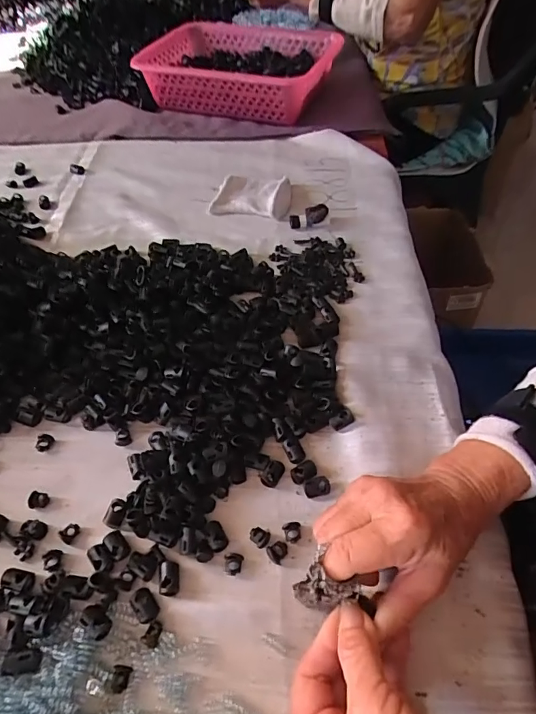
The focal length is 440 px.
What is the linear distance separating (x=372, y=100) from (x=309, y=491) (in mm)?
537

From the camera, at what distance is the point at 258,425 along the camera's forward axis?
364 mm

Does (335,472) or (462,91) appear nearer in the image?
(335,472)

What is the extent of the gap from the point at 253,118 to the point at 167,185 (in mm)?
161

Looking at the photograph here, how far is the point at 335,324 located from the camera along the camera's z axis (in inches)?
16.52

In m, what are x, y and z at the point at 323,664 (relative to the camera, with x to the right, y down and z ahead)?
(0.031, 0.170, 0.246)

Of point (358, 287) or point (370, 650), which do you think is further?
point (358, 287)

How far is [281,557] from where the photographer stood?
31.0 centimetres

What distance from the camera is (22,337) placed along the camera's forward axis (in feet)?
1.321

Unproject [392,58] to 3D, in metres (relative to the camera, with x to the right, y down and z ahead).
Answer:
(0.158, -0.381, 0.566)

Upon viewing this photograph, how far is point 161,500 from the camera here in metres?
0.328

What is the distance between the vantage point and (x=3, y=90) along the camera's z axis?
79.9 cm

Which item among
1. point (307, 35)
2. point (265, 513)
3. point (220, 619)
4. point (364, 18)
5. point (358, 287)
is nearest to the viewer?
point (220, 619)

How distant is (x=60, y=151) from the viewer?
0.664 meters

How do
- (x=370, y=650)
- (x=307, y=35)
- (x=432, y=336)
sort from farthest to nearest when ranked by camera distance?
(x=307, y=35) → (x=432, y=336) → (x=370, y=650)

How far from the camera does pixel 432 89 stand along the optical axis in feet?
1.981

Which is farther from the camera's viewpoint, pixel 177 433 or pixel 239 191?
pixel 239 191

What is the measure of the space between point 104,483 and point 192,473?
74 mm

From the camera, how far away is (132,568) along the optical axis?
302mm

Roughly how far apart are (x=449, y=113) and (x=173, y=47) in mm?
423

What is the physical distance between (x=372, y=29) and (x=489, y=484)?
1.748 ft

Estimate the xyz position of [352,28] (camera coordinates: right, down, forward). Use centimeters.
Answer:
(10.6, -41.1, 55.6)

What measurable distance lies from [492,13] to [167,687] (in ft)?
2.436
